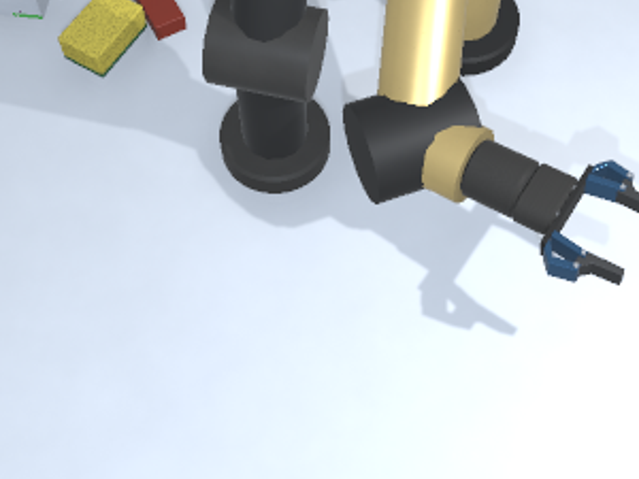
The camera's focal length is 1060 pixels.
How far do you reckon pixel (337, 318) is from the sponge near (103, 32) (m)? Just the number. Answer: 0.426
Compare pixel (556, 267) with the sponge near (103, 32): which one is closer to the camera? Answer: pixel (556, 267)
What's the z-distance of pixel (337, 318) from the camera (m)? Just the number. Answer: 1.105
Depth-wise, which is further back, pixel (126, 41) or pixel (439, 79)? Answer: pixel (126, 41)
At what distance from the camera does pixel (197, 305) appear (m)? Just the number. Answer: 1.114
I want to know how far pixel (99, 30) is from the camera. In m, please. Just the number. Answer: 1.213
